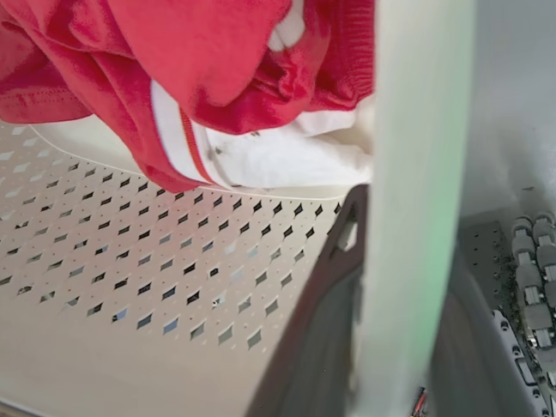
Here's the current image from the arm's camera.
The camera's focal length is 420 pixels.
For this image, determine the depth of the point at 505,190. 44.8 centimeters.
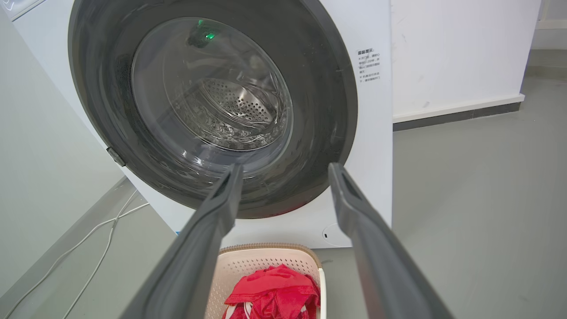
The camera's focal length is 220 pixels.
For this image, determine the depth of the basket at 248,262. 57.6 centimeters.
